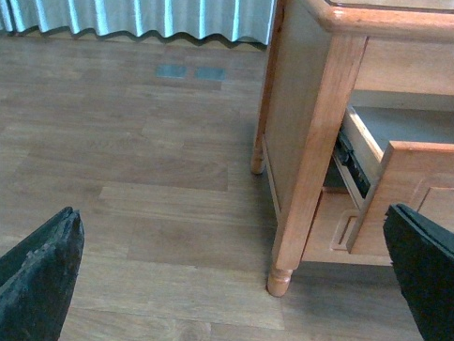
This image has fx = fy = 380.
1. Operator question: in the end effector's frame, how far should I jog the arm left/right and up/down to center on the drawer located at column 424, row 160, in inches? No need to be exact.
Shift 8 inches to the right and 4 inches down.
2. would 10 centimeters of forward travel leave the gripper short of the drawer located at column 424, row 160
Yes
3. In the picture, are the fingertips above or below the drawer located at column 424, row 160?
In the picture, the fingertips are below the drawer located at column 424, row 160.
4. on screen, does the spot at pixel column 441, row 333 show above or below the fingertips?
In the 2D image, the spot at pixel column 441, row 333 is below the fingertips.
